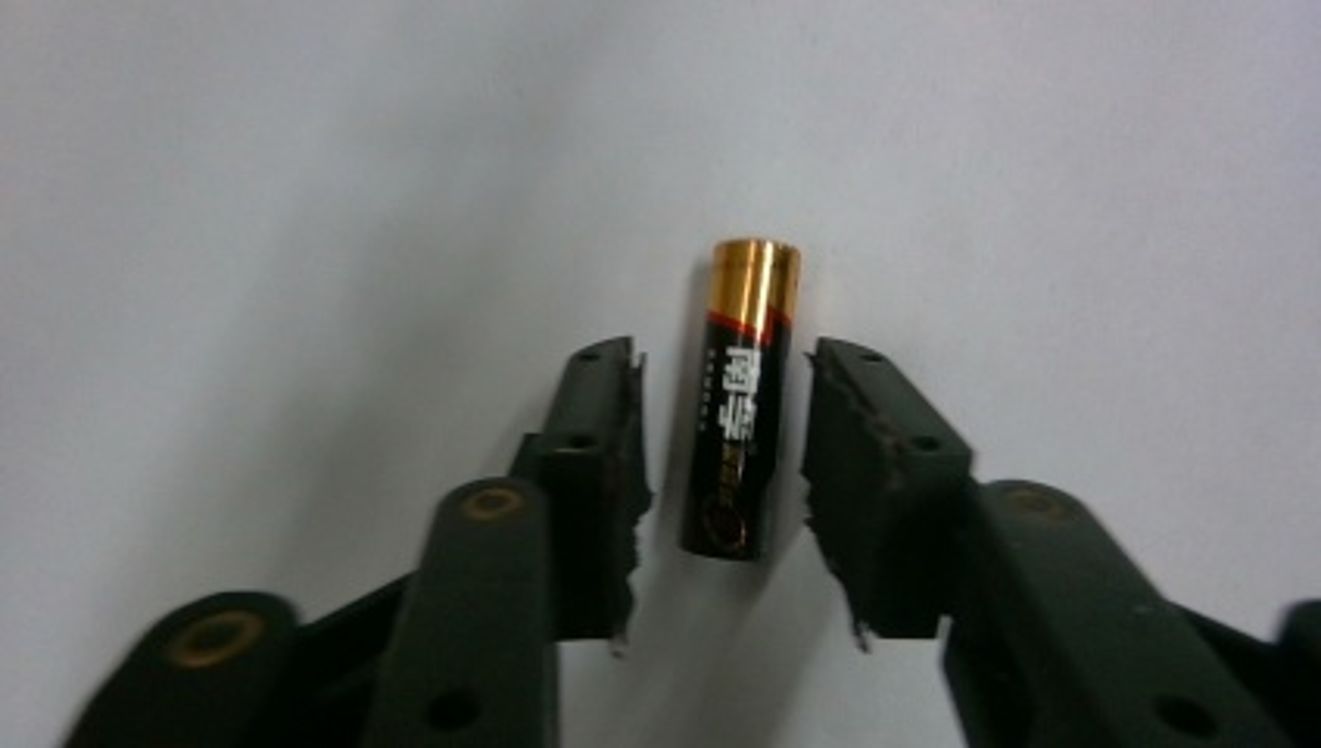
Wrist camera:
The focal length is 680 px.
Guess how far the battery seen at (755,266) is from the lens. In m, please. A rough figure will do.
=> 0.11 m
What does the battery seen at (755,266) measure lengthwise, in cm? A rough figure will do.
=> 5 cm
